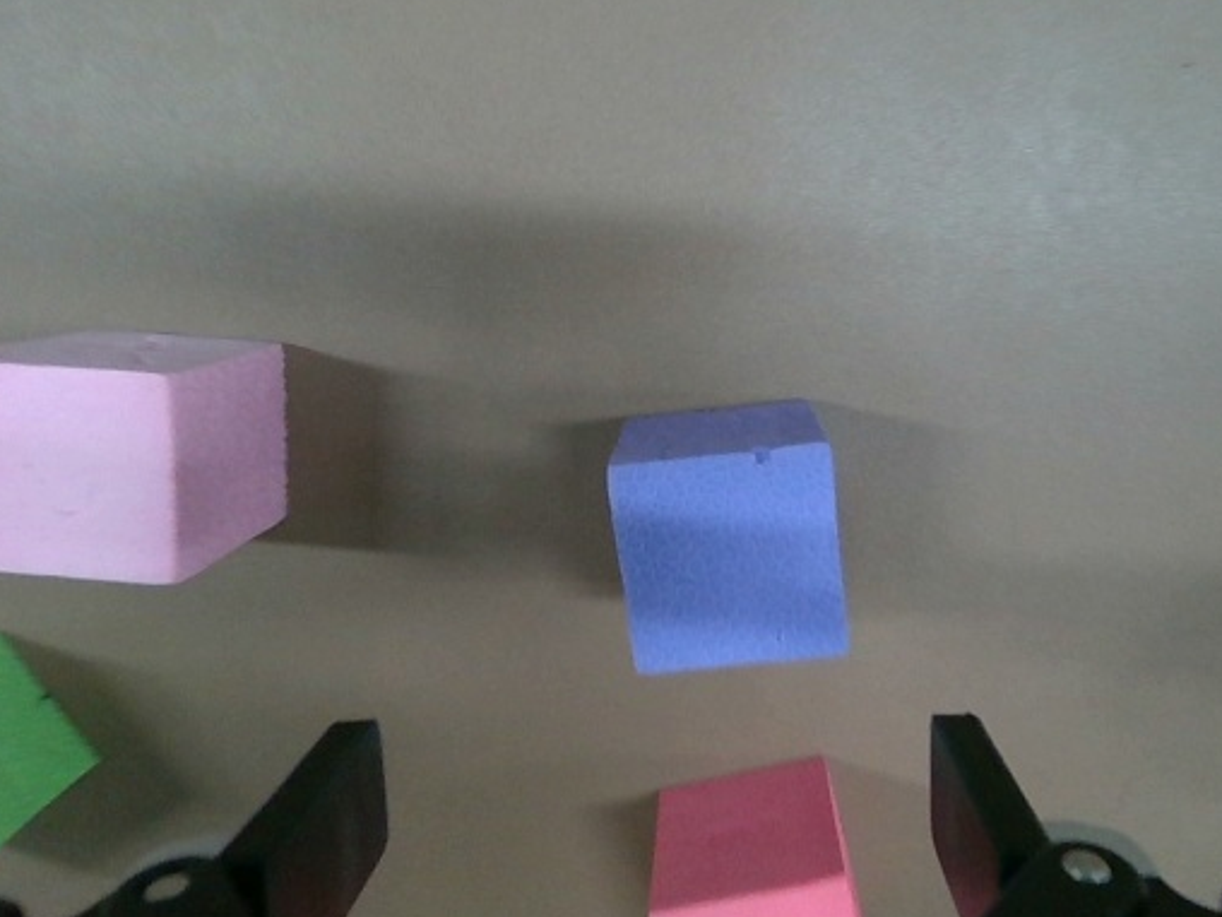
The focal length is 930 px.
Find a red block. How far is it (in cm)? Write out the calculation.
Position in the image: (758, 872)
Edge pixels: (653, 862), (847, 862)
Size in pixels = 847 - 653 = 194 px
Actual size: about 6.1 cm
Distance = focal length * actual size / size in pixels = 930 * 6.1 / 194 = 29.2 cm
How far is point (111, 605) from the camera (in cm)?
31.7
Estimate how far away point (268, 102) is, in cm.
28.2
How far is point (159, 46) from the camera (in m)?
0.280
